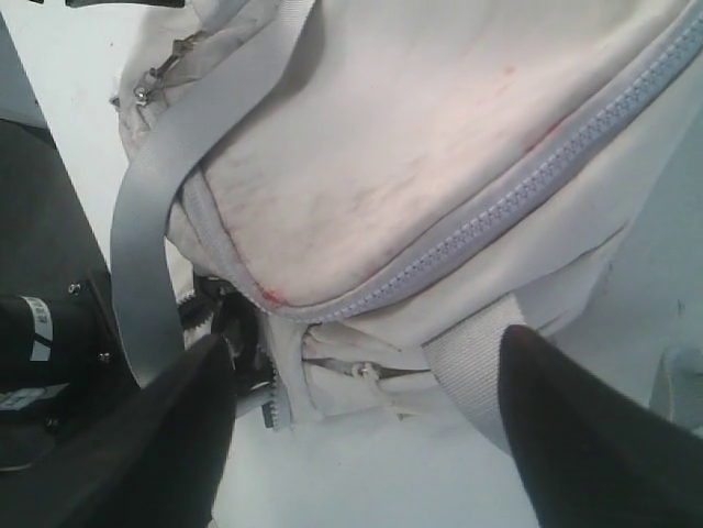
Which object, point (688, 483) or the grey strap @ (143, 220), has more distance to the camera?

grey strap @ (143, 220)

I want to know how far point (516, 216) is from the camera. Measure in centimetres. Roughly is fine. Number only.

18

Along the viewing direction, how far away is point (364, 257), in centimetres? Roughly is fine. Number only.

20

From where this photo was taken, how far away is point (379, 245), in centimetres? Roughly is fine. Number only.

20

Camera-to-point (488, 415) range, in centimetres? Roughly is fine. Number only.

18

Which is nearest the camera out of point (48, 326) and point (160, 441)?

point (160, 441)

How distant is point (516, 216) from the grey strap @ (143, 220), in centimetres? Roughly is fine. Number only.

17

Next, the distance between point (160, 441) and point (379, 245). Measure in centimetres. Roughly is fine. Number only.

13

